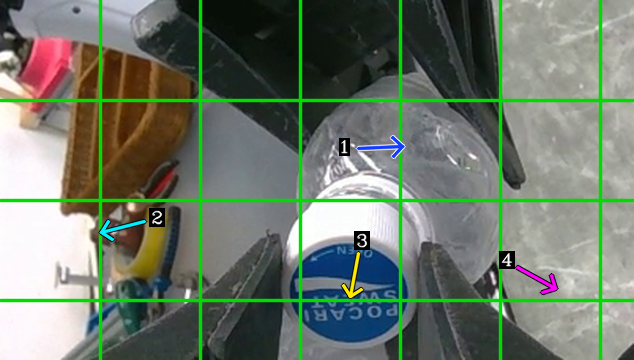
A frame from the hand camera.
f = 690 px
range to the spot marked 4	46.5 centimeters
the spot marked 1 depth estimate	21.3 centimeters
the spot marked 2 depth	92.6 centimeters
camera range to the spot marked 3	14.0 centimeters
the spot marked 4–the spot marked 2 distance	64.2 centimeters
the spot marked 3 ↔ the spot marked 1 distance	8.3 centimeters
